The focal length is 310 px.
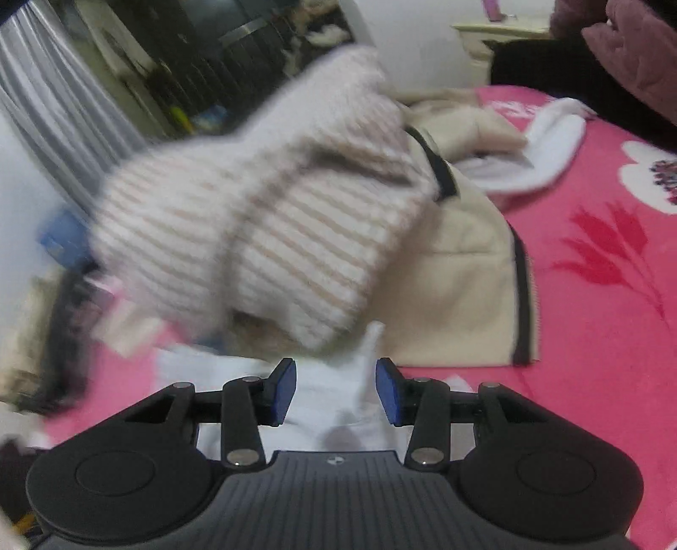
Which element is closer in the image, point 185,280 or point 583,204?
point 185,280

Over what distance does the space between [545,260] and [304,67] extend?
1.856m

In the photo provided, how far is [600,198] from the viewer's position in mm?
235

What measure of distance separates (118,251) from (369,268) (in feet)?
0.660

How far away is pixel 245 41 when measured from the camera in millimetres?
2107

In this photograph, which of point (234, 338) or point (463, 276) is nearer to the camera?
point (463, 276)

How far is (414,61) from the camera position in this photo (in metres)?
1.145

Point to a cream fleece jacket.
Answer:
[457,288]

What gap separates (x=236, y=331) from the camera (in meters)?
0.238

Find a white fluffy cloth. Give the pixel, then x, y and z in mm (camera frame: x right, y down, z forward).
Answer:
(546, 156), at (237, -153, 278)

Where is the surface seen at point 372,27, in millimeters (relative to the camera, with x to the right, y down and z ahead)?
(156, -1171, 1038)

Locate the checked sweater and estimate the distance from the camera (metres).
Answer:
(262, 236), 0.179 metres

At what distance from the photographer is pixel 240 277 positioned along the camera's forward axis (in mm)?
182

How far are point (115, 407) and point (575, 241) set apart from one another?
55.2 cm

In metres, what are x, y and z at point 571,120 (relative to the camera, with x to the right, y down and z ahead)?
(0.323, -0.235, 0.297)

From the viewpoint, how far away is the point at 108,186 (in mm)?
257

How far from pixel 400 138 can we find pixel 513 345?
0.537 ft

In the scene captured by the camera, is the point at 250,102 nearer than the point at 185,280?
No

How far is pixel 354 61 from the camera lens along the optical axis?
25.2cm

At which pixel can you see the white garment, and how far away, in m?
(372,343), 0.198 m

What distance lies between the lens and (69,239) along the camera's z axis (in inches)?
43.69
